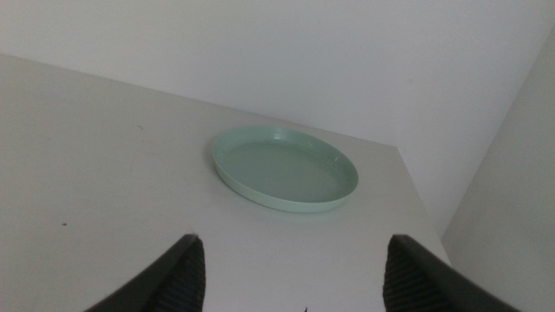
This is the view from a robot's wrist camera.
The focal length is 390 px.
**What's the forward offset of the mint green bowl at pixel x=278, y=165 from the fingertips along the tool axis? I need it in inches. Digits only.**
14.9

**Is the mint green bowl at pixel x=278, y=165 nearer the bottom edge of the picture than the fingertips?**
no

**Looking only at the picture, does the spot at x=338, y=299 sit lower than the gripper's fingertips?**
yes

